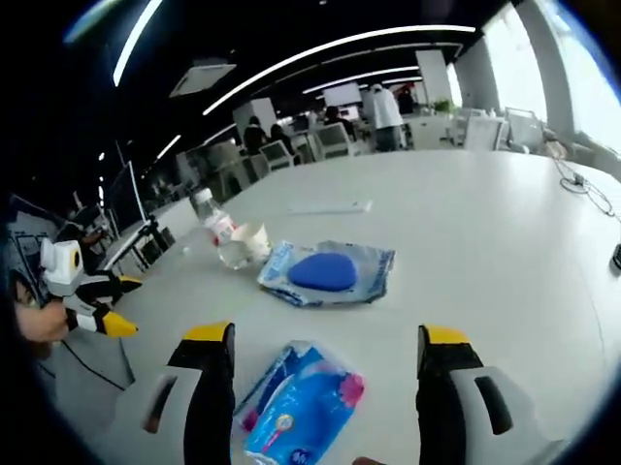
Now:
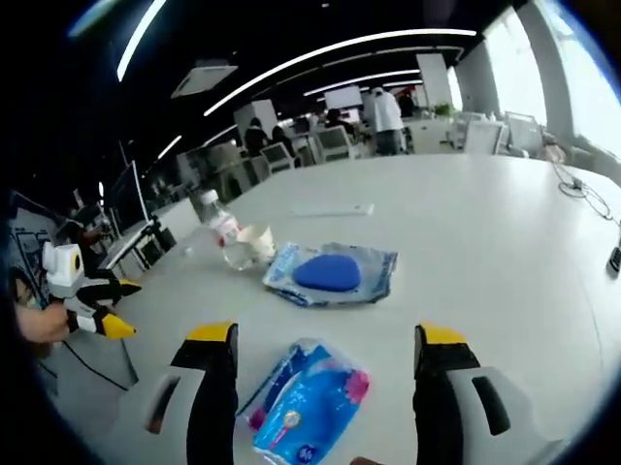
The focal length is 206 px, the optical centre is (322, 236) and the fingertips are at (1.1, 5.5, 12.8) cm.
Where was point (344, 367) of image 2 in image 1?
[338, 369]
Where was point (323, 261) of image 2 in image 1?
[319, 259]
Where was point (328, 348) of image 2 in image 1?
[321, 350]
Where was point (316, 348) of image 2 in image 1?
[309, 350]
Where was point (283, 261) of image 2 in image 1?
[278, 259]
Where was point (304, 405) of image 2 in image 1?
[296, 408]
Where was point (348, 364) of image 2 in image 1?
[342, 367]
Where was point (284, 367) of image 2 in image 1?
[278, 369]
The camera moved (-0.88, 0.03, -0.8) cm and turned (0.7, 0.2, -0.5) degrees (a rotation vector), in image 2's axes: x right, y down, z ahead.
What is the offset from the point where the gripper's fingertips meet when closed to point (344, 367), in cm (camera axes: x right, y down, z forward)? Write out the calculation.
Same point in image 1: (338, 369)
Lens distortion: too large to triangulate
Estimated depth ≈ 17.9 cm
Right of the camera ≈ 2.3 cm
Down from the camera ≈ 13.4 cm
Offset = (right, down, depth) - fingertips = (2.3, 13.4, 17.9) - (1.1, 5.5, 12.8) = (1.2, 7.9, 5.1) cm
Between the fingers? no
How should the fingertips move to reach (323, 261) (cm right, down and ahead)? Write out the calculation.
Same point in image 1: (319, 259)
Lens distortion: small
With the camera's turn undone = (319, 259) rotated by (-0.7, -0.2, 0.5) degrees = (318, 262)
Disparity in x = 318 - 323 = -5 px, too small to triangulate
Estimated depth ≈ 35.1 cm
Right of the camera = (x - centre x) · depth / focal length = (323 - 322) · 35.1 / 206 = 0.2 cm
Down from the camera = (y - centre y) · depth / focal length = (261 - 236) · 35.1 / 206 = 4.3 cm
Offset = (right, down, depth) - fingertips = (0.2, 4.3, 35.1) - (1.1, 5.5, 12.8) = (-0.9, -1.2, 22.3) cm
Between the fingers? no
